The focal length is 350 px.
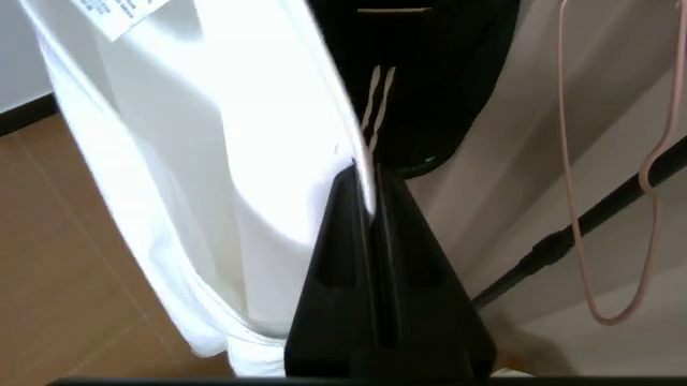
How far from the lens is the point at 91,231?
50.35 inches

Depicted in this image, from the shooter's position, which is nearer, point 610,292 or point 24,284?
point 610,292

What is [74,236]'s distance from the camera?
125.6 centimetres

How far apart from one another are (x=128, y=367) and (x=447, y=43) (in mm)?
1222

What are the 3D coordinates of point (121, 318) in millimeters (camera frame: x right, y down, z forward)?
(-710, 409, 1128)

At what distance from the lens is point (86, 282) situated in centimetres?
117.3

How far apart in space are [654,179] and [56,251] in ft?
5.187

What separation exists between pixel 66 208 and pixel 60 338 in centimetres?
49.2

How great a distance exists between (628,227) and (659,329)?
0.863ft

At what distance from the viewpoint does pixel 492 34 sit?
0.494 m

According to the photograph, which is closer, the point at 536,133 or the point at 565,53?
the point at 565,53

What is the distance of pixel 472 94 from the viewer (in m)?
0.575

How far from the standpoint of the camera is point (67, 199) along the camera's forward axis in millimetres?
1329

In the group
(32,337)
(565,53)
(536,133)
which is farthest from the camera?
(32,337)

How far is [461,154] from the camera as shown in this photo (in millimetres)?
820

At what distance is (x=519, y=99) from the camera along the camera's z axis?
67.8 cm

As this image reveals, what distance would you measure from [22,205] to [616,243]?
1838 mm

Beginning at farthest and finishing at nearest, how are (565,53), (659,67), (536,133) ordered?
(536,133) > (565,53) > (659,67)

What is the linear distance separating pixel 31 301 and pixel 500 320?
153.0 cm

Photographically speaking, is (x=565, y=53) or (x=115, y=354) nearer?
(x=565, y=53)

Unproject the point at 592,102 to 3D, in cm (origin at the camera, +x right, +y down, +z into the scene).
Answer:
(42.3, -15.3, 58.2)

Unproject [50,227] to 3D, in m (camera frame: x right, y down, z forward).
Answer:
(-1.049, 0.125, 1.257)

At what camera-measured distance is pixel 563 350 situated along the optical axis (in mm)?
1031
